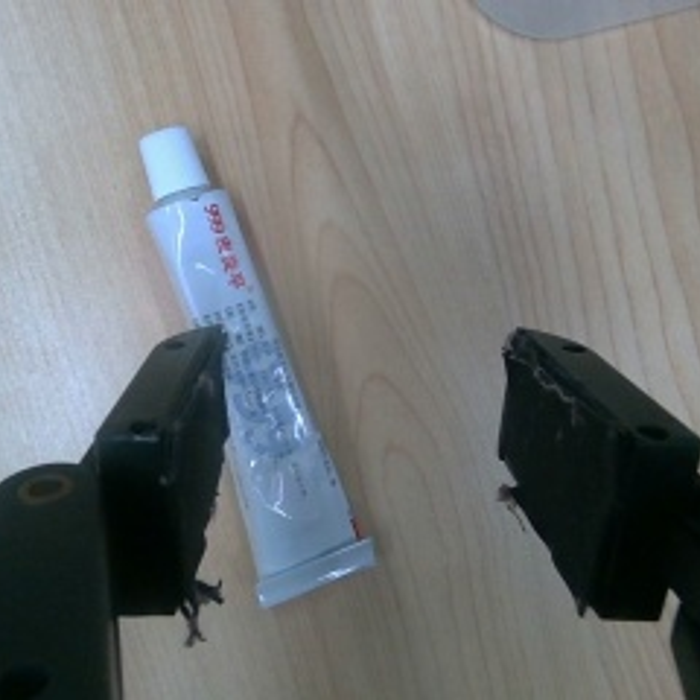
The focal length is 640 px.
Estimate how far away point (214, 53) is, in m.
0.174
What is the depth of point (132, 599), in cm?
7.7
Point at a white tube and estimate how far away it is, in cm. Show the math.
Location: (310, 546)
Edge pixels: (185, 129), (319, 585)
Apparent size = sqrt((319 - 185)**2 + (585 - 129)**2) = 475 px
True size ~ 12.4 cm
Depth = focal length * true size / apparent size = 640 * 12.4 / 475 = 16.7 cm
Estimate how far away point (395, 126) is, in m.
0.181
